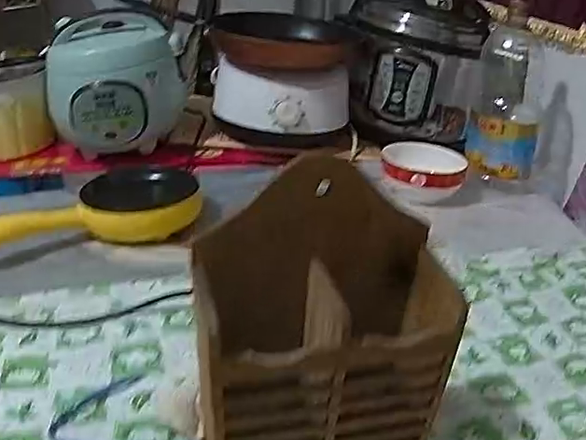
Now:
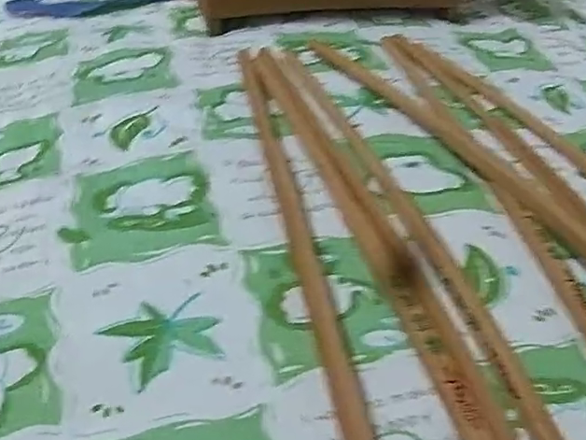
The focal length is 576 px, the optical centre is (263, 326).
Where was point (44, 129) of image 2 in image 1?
out of view
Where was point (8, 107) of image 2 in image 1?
out of view
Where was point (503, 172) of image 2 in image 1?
out of view
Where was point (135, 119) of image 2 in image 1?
out of view
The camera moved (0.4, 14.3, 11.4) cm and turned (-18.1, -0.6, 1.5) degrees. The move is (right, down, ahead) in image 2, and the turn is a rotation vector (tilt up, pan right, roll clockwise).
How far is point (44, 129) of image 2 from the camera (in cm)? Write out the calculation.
In image 1: out of view, so can't triangulate
Estimated depth: about 20.3 cm
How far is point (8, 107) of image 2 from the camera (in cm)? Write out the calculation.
In image 1: out of view, so can't triangulate
Estimated depth: about 21.4 cm
